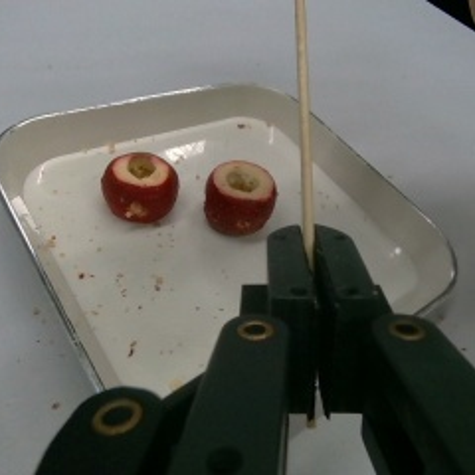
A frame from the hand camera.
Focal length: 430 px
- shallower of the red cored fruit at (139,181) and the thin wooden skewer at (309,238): thin wooden skewer
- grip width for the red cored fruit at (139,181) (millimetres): 28
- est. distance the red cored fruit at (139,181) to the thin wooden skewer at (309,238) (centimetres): 9.3
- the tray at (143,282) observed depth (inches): 6.1
